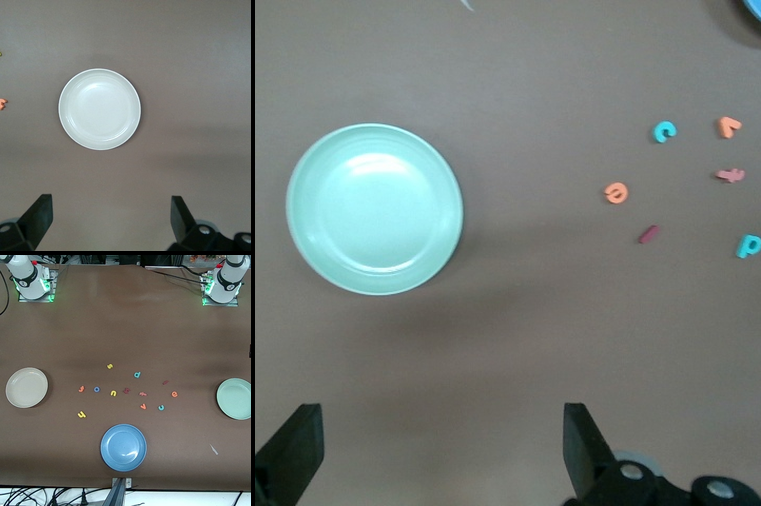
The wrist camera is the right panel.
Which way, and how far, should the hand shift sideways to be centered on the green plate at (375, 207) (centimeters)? That's 10.3 centimeters left.
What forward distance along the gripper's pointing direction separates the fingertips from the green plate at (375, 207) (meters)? 0.331 meters ahead.
